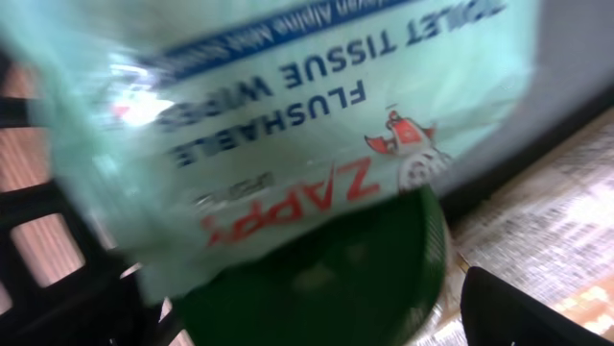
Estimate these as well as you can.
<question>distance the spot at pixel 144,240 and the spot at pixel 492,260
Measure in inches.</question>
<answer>roughly 4.7 in</answer>
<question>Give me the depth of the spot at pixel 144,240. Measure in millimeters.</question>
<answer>The depth is 60 mm.</answer>
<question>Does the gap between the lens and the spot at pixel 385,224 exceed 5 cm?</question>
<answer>yes</answer>
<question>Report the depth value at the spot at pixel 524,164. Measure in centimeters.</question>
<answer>Depth: 12.8 cm.</answer>
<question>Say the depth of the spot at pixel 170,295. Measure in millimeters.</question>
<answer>It's 70 mm away.</answer>
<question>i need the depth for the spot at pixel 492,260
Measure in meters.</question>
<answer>Roughly 0.118 m from the viewpoint.</answer>
